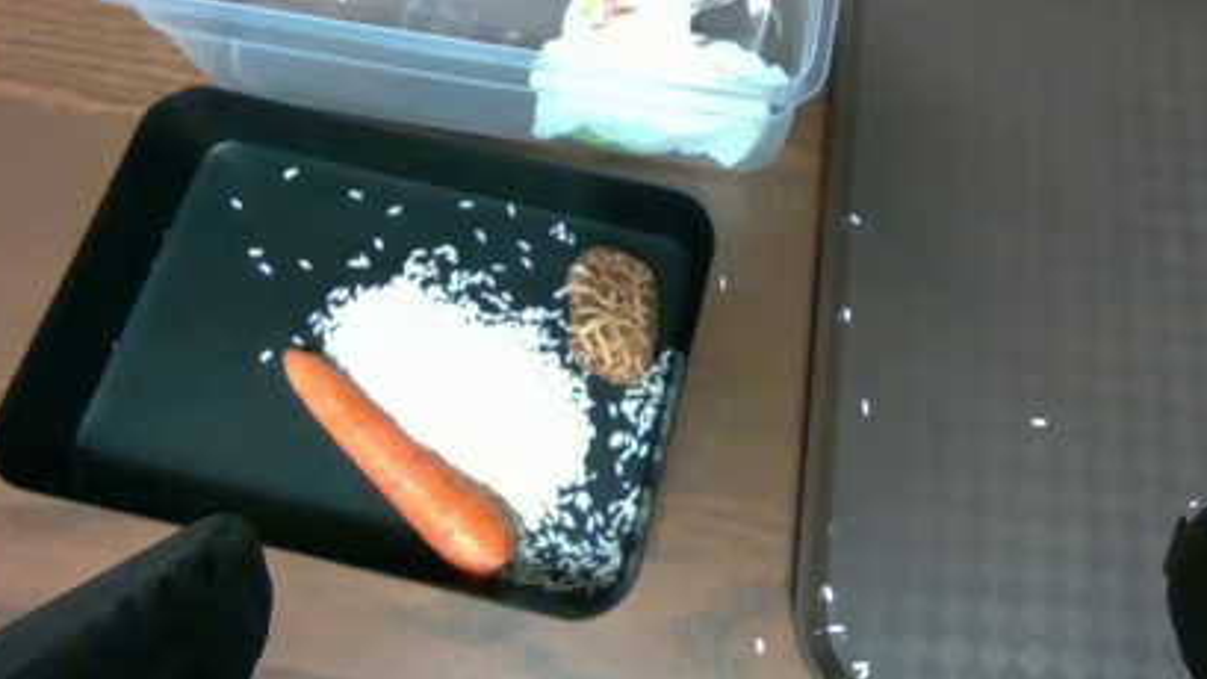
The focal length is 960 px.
Question: How wide does the black tray near (154, 426) measure? Report lengths in inches. Answer in JSON.
Answer: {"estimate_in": 7.4}

Question: What depth would a depth sensor at the camera report for the orange carrot near (450, 506)? Report lengths in inches. Answer in JSON.
Answer: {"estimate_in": 15.4}

Question: What's the span of the black tray near (154, 426) along its longest direction? Report lengths in inches. Answer in JSON.
Answer: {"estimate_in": 10.5}

Question: I'd like to know the distance between the black tray near (154, 426) and the orange carrot near (450, 506). Report lengths in inches. Answer in JSON.
Answer: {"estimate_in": 5.7}

